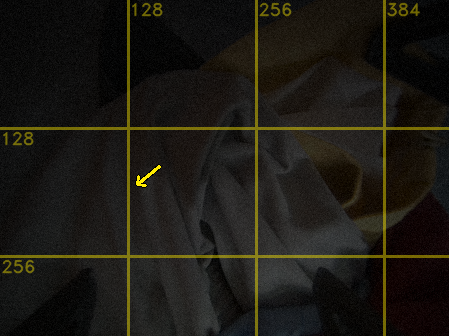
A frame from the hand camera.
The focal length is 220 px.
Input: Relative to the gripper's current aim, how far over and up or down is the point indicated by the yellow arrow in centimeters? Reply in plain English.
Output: Getting the TCP in line with the point indicated by the yellow arrow takes 4.1 centimeters to the left and 1.2 centimeters up.
